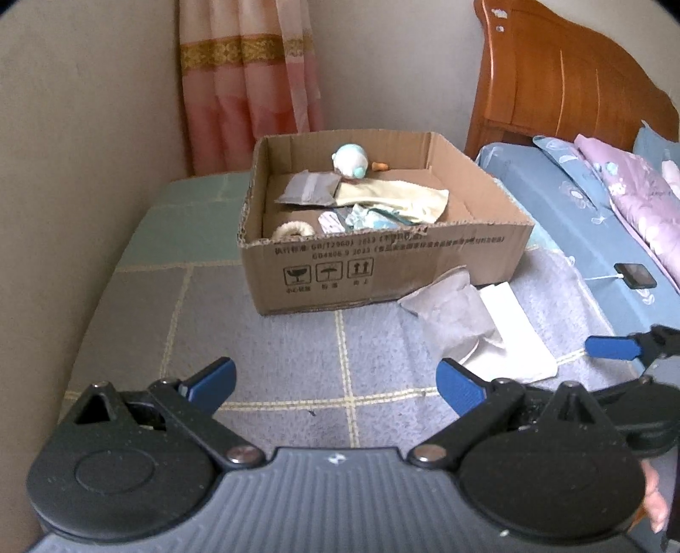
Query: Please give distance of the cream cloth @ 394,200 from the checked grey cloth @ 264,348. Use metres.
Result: 0.208
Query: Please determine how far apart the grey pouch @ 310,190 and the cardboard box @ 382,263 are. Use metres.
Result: 0.150
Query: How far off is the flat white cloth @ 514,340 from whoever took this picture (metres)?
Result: 0.246
